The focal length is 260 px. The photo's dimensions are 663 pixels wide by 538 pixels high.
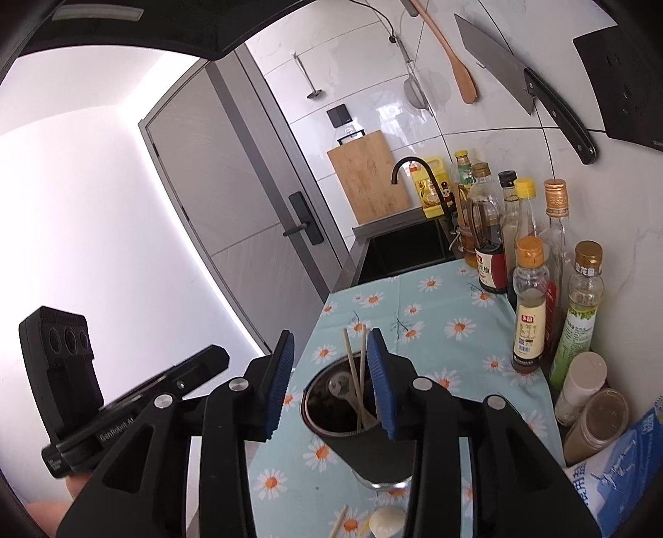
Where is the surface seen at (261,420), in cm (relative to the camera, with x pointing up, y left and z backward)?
(-4.7, 2.2, -7.0)

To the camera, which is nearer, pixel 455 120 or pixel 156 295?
pixel 455 120

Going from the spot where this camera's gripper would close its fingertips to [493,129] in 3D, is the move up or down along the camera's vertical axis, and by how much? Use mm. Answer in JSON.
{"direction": "up", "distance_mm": 319}

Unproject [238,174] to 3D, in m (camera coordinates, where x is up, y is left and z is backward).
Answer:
(0.527, 0.470, -1.204)

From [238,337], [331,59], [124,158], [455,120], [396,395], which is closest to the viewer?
[396,395]

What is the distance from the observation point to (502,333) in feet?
1.18

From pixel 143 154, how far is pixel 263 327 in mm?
1491

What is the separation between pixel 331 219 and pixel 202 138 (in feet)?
2.84

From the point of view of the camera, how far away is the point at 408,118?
867mm

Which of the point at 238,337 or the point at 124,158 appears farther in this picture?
the point at 238,337

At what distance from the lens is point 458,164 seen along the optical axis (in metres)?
0.56

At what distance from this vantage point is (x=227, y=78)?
0.93 m

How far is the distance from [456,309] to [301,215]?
0.92 metres

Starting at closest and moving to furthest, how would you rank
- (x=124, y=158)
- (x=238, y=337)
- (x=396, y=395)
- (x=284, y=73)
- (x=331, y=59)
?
(x=396, y=395), (x=331, y=59), (x=284, y=73), (x=124, y=158), (x=238, y=337)

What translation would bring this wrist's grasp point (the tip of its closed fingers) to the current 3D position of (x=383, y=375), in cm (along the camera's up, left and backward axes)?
(-0.2, -2.0, 3.8)

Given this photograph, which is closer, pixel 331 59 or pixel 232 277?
pixel 331 59

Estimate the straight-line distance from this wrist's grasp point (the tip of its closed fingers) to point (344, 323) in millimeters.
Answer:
492

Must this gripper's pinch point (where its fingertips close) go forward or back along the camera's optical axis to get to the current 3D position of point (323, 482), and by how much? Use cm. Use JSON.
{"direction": "forward", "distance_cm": 13.9}

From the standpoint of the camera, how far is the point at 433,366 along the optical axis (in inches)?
14.97

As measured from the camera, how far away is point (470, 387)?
30.8 cm

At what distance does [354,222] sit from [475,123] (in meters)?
0.78

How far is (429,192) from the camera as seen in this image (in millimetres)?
941

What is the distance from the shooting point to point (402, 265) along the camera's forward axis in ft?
3.60

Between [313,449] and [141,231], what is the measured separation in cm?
148.4

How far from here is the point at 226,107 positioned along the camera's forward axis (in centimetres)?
102.3

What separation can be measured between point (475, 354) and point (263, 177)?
1.18 metres

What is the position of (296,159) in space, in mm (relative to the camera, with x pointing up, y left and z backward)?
(537, 147, -1090)
